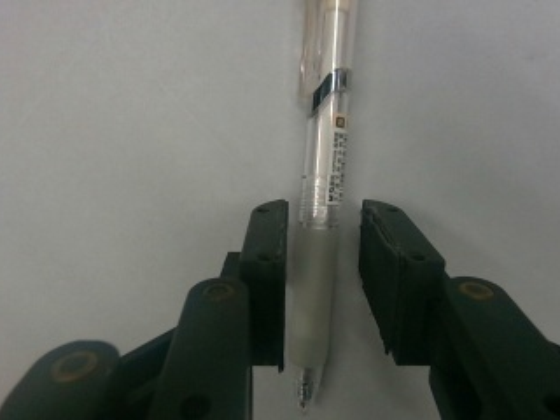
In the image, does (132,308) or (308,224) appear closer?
(308,224)

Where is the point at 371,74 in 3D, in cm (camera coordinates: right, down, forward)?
(2.7, -4.0, 11.1)

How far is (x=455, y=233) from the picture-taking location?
0.360ft

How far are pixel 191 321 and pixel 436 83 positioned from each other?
0.306ft

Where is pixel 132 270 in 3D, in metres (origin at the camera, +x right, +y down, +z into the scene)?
(-0.047, 0.019, 0.123)

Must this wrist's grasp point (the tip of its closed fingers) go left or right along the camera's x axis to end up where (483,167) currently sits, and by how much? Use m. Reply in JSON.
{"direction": "right", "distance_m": 0.047}

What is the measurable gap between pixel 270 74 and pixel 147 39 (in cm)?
4.0

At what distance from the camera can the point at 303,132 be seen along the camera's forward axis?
4.49 inches

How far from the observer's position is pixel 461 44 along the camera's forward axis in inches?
4.21

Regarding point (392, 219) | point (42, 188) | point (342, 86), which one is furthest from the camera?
point (42, 188)

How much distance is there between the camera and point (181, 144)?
119mm

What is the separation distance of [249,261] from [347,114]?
0.057 meters

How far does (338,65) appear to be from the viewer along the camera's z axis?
0.106 metres

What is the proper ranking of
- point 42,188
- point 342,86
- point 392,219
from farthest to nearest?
point 42,188 > point 342,86 > point 392,219

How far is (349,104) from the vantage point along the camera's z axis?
11.0cm

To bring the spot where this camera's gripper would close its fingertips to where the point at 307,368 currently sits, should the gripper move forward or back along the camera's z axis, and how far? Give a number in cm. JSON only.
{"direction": "back", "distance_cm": 1.7}

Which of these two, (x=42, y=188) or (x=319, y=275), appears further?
(x=42, y=188)

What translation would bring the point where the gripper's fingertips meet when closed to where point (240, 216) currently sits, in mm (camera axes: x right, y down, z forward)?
(-24, -4, 6)

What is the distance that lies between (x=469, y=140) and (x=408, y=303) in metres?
0.061

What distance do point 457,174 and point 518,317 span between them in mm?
58

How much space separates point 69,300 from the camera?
0.127 m

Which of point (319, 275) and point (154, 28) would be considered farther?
point (154, 28)

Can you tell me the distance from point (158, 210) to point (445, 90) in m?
0.094

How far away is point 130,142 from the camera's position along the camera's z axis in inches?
4.77

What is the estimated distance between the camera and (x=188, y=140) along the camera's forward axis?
11.9 cm

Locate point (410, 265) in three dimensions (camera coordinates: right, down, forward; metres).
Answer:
(0.024, 0.010, 0.069)

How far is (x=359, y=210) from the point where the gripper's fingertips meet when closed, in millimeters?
14
